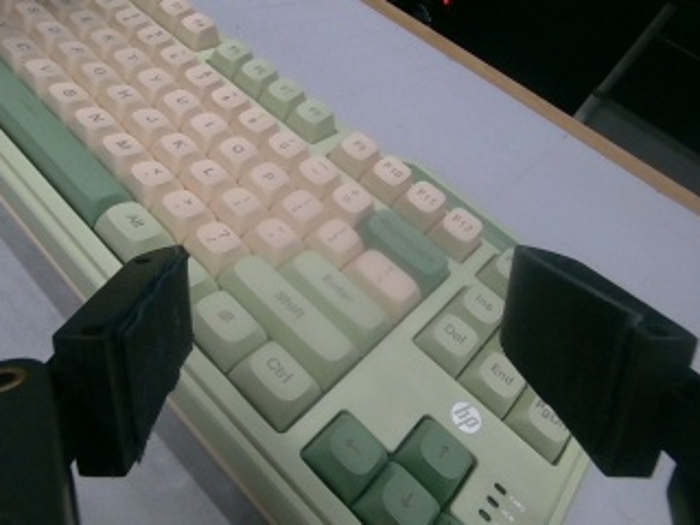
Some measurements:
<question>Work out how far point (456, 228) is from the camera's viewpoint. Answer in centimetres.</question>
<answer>19.6 cm</answer>
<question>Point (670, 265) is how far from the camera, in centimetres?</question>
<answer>31.4 cm</answer>
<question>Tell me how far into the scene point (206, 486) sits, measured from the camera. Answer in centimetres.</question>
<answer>13.6 cm</answer>
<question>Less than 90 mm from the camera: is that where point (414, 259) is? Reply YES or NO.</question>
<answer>NO</answer>
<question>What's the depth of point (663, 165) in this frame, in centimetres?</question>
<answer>149.0 cm</answer>
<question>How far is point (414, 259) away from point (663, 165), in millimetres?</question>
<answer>1617 mm</answer>
